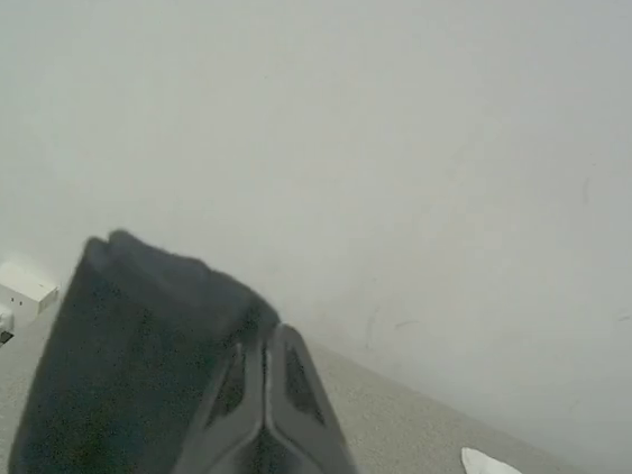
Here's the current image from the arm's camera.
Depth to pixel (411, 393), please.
Approximately 55.0 cm.
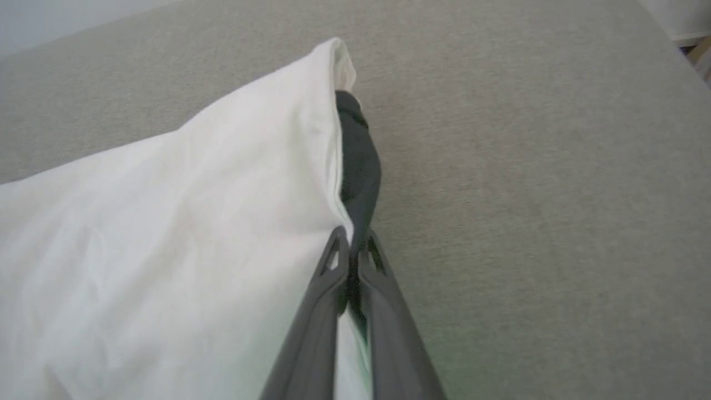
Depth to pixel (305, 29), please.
Approximately 22.7 cm.
